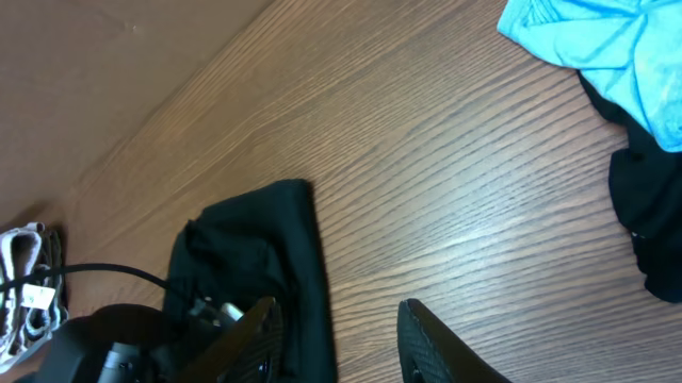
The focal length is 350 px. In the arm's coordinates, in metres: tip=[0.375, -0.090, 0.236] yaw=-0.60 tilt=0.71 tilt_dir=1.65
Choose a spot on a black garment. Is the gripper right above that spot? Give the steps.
Black garment: at (247, 253)
Going straight down, the gripper lands at: (468, 256)
Error right in the picture ≈ -0.251 m
Error up in the picture ≈ -0.008 m
Picture right, in the arm's axes = (cos(yaw), sin(yaw)) = (cos(-0.60), sin(-0.60)) = (0.825, -0.565)
Picture up, in the arm's axes = (-sin(yaw), cos(yaw)) = (0.565, 0.825)
Move = error right * picture right + error up * picture up = -0.251 * (0.825, -0.565) + (-0.008) * (0.565, 0.825) = (-0.212, 0.135) m
Goal = tip + move = (0.375, -0.090) + (-0.212, 0.135) = (0.163, 0.045) m
Distance to move = sqrt((-0.212)^2 + 0.135^2) = 0.251 m
Lined up (within 0.02 m)? 0.251 >= 0.02, so no
